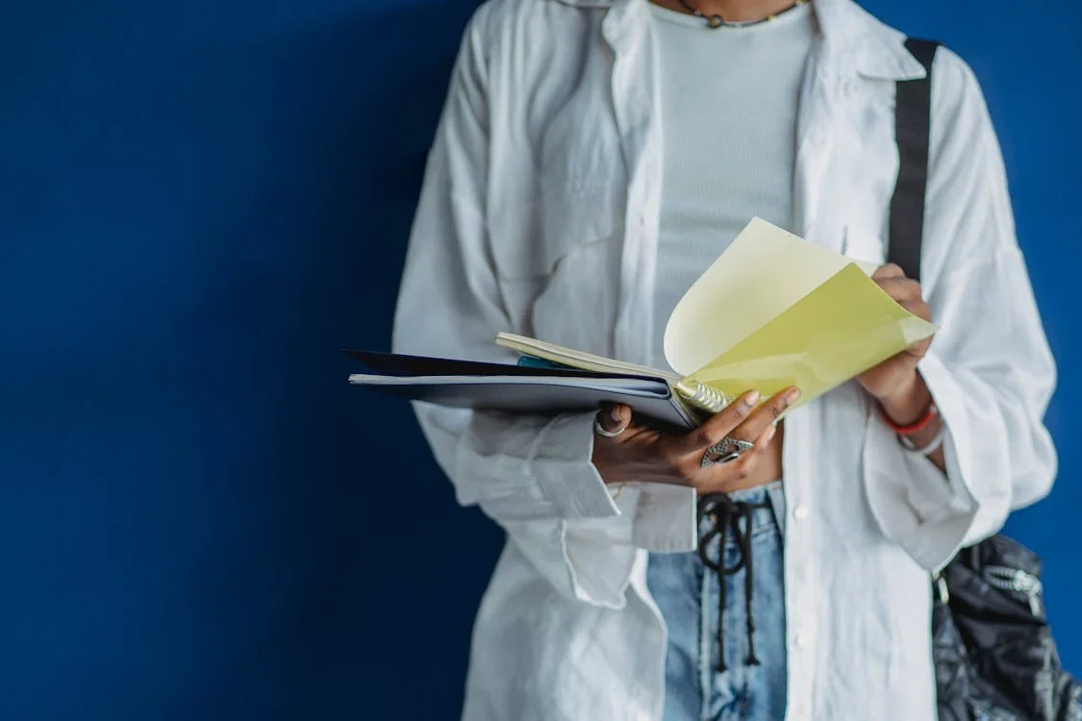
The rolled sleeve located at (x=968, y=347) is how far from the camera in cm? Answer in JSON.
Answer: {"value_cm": 130.4}
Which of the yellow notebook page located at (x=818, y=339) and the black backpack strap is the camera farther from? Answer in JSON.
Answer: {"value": "black backpack strap"}
